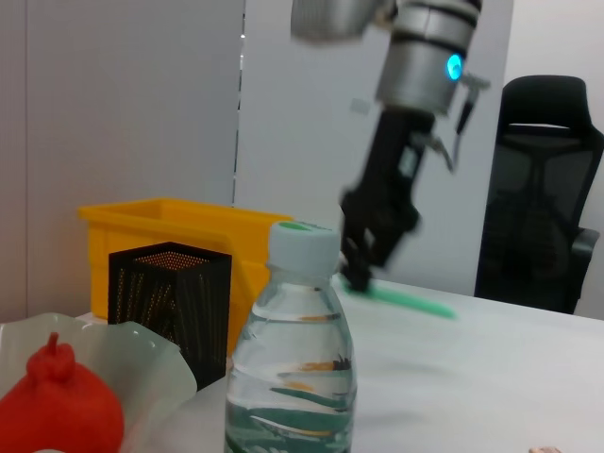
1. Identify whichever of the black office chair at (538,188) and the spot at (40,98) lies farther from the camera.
The black office chair at (538,188) is deeper.
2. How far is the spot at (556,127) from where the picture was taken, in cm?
The spot at (556,127) sits about 215.2 cm away.
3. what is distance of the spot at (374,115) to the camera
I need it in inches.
Its depth is about 34.7 in.
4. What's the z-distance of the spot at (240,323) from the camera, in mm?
Estimated at 533 mm.
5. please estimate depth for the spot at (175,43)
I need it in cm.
Around 76.7 cm.
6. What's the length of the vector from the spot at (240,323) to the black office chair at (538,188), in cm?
Approximately 190.6 cm.
